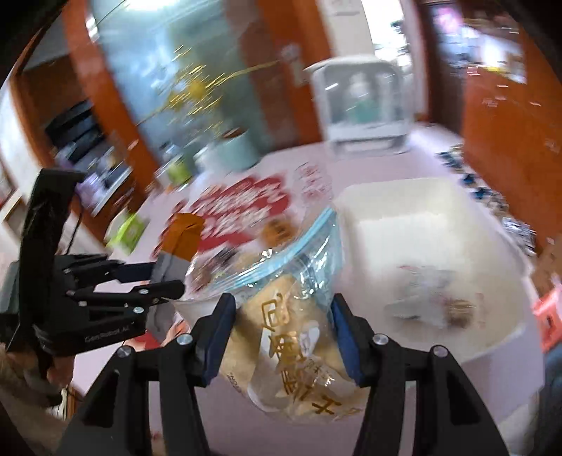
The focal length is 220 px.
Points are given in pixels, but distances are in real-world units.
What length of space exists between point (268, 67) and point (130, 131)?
1.970 feet

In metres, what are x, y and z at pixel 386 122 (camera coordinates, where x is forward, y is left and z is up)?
(0.461, -0.281, 0.320)

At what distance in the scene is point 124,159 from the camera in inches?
29.56

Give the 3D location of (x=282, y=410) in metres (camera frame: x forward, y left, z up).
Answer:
(0.094, -0.001, -0.096)

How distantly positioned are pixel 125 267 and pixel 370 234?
0.38 metres

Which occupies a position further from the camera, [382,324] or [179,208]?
[179,208]

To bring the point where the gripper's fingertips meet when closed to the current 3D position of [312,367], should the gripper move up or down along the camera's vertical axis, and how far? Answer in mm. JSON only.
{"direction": "down", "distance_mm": 30}

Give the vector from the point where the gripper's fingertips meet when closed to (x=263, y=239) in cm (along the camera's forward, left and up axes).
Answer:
(24.5, 3.2, 4.1)

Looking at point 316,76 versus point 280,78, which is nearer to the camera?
point 316,76

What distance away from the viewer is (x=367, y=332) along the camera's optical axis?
8.1 cm

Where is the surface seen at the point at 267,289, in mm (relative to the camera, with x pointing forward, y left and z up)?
(114, 8, -26)

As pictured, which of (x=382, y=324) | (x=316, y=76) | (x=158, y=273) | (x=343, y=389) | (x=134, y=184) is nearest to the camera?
(x=343, y=389)

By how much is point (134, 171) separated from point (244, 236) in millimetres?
764

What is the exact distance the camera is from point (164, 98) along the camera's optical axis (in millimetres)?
580

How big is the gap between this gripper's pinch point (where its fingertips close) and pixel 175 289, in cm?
9.8

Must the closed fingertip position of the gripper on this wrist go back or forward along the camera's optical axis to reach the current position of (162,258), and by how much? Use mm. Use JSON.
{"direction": "forward", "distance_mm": 44}

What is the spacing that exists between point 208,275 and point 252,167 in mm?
432

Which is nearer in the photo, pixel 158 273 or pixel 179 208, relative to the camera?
pixel 158 273

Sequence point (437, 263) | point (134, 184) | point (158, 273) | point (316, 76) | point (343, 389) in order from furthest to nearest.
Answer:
point (134, 184) → point (316, 76) → point (437, 263) → point (158, 273) → point (343, 389)

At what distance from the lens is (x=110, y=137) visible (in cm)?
64.7

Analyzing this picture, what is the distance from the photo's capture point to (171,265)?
0.17 meters

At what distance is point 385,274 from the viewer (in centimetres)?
31.8

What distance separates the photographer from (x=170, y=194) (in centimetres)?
76.0

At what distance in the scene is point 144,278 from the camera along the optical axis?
0.17 m

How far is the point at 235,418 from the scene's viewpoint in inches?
8.90

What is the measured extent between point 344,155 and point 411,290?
43.7 cm
